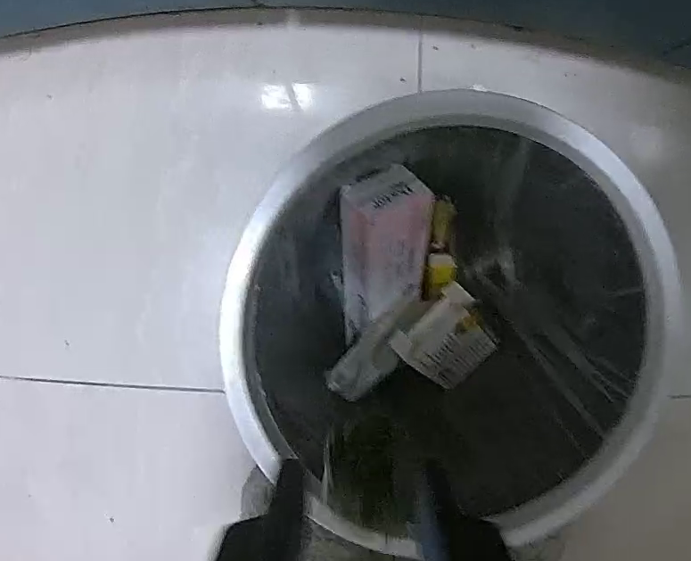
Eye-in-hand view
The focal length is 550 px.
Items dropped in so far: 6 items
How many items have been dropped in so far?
6 items

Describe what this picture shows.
A gripper is held above a round, dark-lined container on a pale tiled floor, with a few small packages and a small bottle lying inside it.

Work out how far the point at [52, 10] is from the pink-white box at [382, 245]. Reply in plain English.
Around 13.7 in.

How far off is the pink-white box at [382, 245] from whoever took this picture? Reply in plain English.
The pink-white box at [382, 245] sits about 14.6 in away.

Estimate the real-world distance between the point at [61, 180] and the point at [343, 261]. Reply in plain English.
13.5 in

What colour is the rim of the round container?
silver-grey

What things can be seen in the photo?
small boxes, a small bottle, a clear packet, a round bin, floor tiles, gripper fingers

